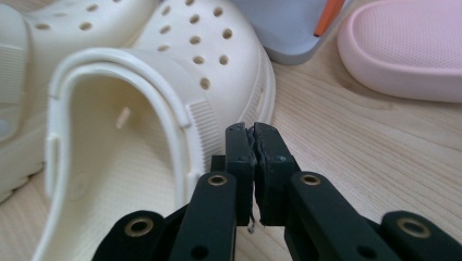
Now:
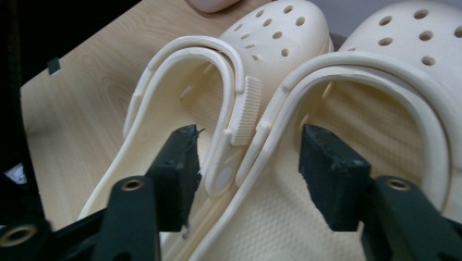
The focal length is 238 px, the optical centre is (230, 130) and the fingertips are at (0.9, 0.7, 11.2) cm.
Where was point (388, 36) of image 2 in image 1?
[167, 24]
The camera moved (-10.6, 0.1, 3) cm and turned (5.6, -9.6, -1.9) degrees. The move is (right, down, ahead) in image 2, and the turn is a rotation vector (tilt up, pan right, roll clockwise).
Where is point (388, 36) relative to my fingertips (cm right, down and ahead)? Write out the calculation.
Same point in image 1: (167, 24)
Lens distortion: small
Without the rotation = (167, 24) rotated by (-5.6, 9.6, 1.9) degrees = (213, 52)
Parallax in x = 213 - 388 = -175 px
Pixels from centre = 213 - 230 = -17 px
Depth = (focal length * move right - pixels from centre * move ahead) / parallax = (238 * (-10.6) - (-17) * 3) / (-175) = (-2522.8 - (-51)) / (-175) = -2471.8 / (-175) = 14.1 cm
Right of the camera = (x - centre x) * depth / focal length = (388 - 230) * 14.1 / 238 = 9.4 cm
Down from the camera = (y - centre y) * depth / focal length = (36 - 130) * 14.1 / 238 = -5.6 cm
From the fingertips = (right, down, depth) - fingertips = (9.4, -5.6, 14.1) - (0.9, 0.7, 11.2) = (8.5, -6.3, 2.9) cm
Between the fingers? no
